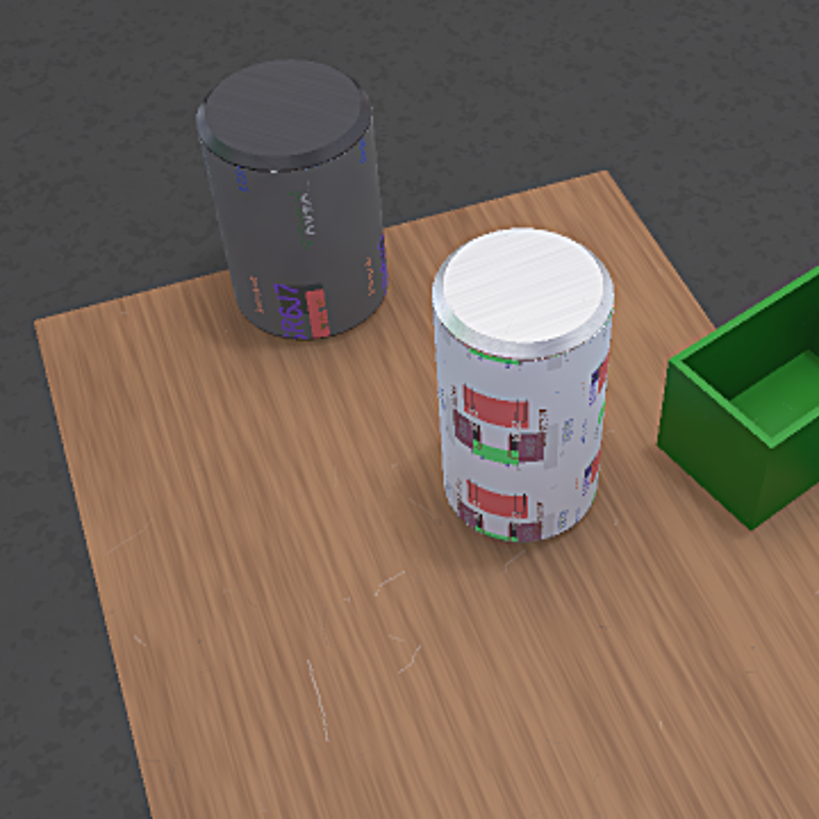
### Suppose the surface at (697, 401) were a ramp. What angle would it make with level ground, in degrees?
89

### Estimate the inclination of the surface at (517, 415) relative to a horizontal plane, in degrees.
90

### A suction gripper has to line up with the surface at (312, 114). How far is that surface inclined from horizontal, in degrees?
0

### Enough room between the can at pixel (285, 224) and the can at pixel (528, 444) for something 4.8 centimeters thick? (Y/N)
Y

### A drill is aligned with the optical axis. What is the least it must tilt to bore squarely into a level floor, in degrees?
40

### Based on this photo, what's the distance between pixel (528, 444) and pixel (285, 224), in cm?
15.3

